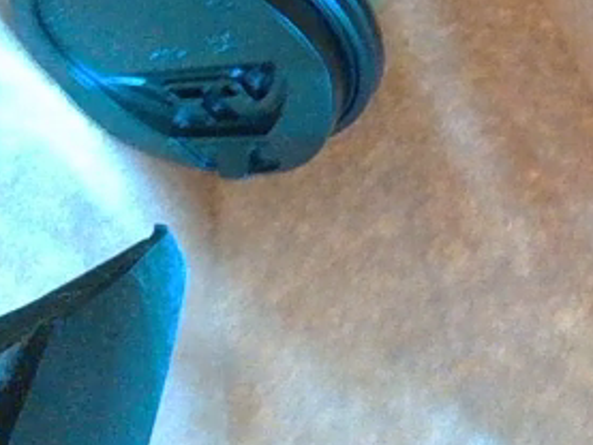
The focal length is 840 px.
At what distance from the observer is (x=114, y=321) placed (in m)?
0.126

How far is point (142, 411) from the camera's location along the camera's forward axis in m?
0.138

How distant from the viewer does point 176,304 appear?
0.505ft

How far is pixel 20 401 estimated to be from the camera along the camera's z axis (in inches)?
3.97

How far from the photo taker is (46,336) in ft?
0.351

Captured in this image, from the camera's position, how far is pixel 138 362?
135mm

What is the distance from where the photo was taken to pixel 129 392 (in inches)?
5.20

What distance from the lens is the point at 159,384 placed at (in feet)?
0.477

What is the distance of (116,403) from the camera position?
128 mm
